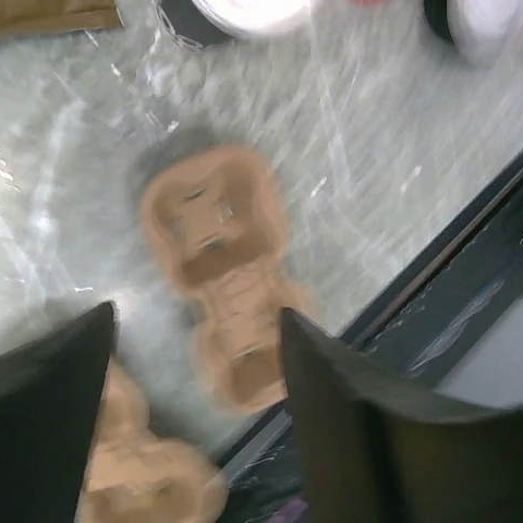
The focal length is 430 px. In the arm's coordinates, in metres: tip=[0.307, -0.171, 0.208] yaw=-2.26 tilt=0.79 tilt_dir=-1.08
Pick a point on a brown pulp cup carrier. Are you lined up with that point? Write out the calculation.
Brown pulp cup carrier: pixel (213, 215)
Going straight down, the gripper lands at: (118, 248)
Offset right in the image: about 0.078 m
Offset up in the image: about 0.025 m
Image right, in the arm's axes = (cos(yaw), sin(yaw)) = (cos(-2.26), sin(-2.26)) = (-0.636, -0.772)
Image up, in the arm's axes = (-sin(yaw), cos(yaw)) = (0.772, -0.636)
Move = offset right * image right + offset up * image up = 0.078 * (-0.636, -0.772) + 0.025 * (0.772, -0.636) = (-0.030, -0.076) m
Goal = tip + move = (0.307, -0.171) + (-0.030, -0.076) = (0.277, -0.247) m
Distance to move = sqrt((-0.030)^2 + (-0.076)^2) = 0.082 m
Lined up (within 0.02 m)? 0.082 >= 0.02, so no
